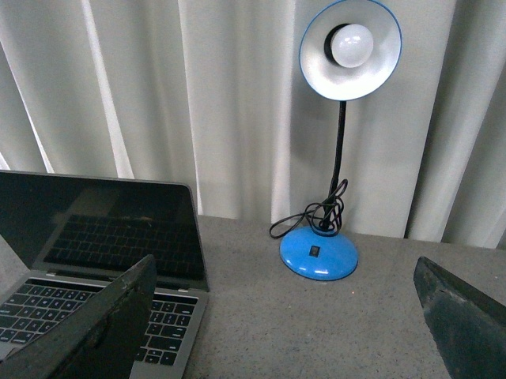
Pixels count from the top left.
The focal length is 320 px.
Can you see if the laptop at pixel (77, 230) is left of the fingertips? Yes
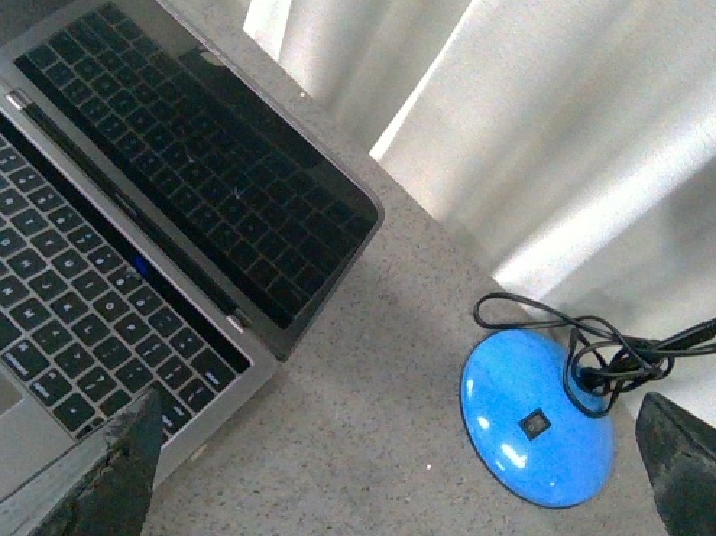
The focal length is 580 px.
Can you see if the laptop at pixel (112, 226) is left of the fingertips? Yes
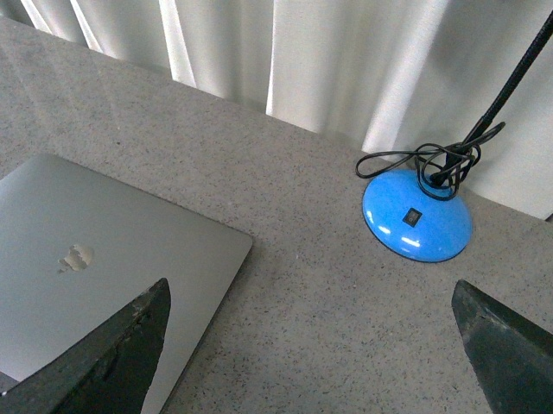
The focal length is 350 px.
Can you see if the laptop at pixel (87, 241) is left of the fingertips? Yes
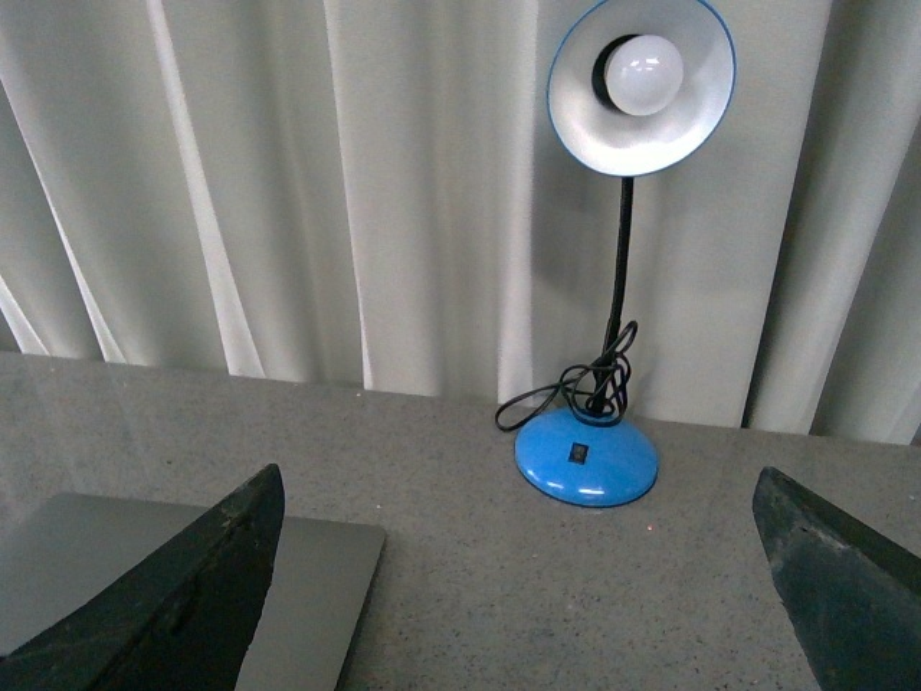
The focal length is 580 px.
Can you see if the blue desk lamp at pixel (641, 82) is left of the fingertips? No
